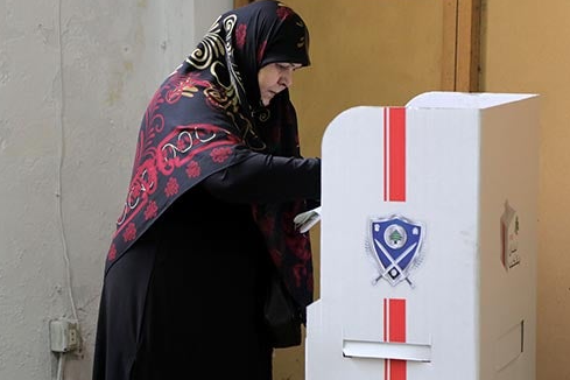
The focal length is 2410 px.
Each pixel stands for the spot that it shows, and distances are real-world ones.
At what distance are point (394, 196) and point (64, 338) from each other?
2560 millimetres

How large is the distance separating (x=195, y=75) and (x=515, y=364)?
91 cm

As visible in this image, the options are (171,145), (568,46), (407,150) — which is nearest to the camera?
(407,150)

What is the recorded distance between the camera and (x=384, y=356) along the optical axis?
353 centimetres

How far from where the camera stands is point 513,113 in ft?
12.5

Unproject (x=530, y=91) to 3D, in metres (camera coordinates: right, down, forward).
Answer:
(0.57, -0.23, 5.58)

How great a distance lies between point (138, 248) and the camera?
4.49 metres

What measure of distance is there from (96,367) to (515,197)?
114 centimetres

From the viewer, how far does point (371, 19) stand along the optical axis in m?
5.98

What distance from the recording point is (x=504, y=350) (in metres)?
3.81

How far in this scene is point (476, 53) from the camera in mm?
5738

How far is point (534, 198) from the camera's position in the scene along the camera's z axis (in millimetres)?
4250

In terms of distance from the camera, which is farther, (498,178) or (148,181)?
(148,181)

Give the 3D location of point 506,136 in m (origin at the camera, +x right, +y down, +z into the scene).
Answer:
(0.34, -0.08, 3.73)

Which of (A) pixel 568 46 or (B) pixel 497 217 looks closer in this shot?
(B) pixel 497 217

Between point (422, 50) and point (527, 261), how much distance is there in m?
1.78

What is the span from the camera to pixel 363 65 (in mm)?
6028

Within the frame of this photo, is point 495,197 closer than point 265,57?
Yes

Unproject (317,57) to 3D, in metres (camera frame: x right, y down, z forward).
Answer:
(0.08, -0.34, 6.14)

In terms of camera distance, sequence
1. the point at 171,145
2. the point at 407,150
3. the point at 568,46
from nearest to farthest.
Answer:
the point at 407,150 < the point at 171,145 < the point at 568,46

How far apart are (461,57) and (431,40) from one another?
0.43ft

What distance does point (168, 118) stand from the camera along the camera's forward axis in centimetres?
437

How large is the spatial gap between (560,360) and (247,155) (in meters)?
1.73
